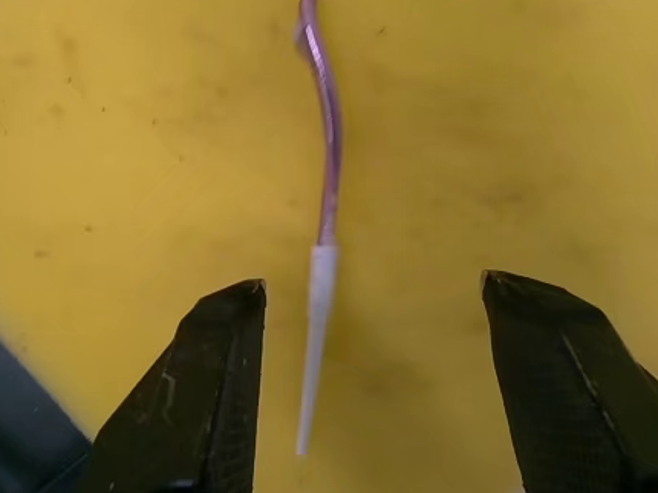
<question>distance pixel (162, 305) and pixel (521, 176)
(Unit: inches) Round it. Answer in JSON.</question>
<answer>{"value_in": 3}</answer>
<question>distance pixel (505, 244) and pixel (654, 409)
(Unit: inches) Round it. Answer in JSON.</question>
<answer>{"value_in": 2}</answer>
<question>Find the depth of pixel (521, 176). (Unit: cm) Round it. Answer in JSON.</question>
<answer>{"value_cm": 11}</answer>
